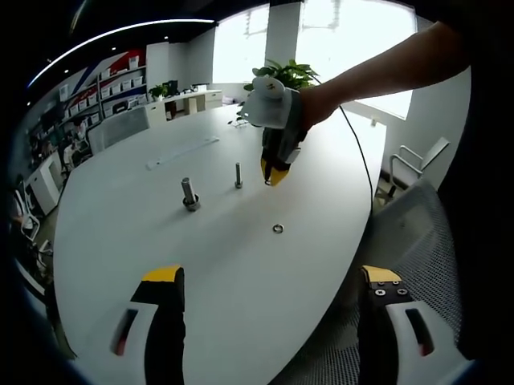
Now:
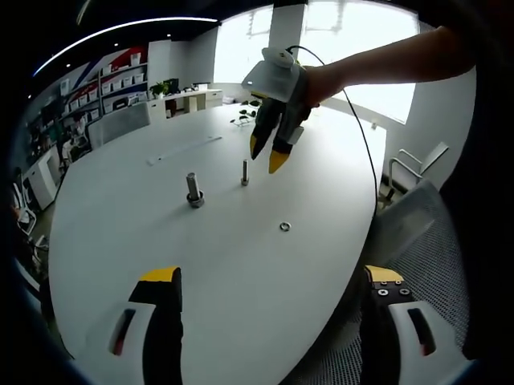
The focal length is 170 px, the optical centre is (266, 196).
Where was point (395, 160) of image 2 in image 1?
[395, 156]
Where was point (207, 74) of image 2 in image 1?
[206, 75]
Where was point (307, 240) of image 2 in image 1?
[301, 241]
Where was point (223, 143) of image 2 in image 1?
[220, 145]
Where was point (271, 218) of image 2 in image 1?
[266, 220]
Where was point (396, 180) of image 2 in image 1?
[397, 177]
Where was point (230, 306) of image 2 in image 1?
[223, 306]
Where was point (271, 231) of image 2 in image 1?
[265, 233]
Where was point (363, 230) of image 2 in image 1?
[358, 231]
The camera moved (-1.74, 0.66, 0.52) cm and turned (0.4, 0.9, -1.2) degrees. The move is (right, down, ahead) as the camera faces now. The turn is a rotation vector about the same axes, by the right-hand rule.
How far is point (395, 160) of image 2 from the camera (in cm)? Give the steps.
Same point in image 1: (395, 156)
Lens distortion: too large to triangulate
Depth ≈ 105.9 cm
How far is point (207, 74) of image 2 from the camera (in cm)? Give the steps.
Same point in image 1: (206, 75)
Lens distortion: too large to triangulate
Depth ≈ 332.6 cm
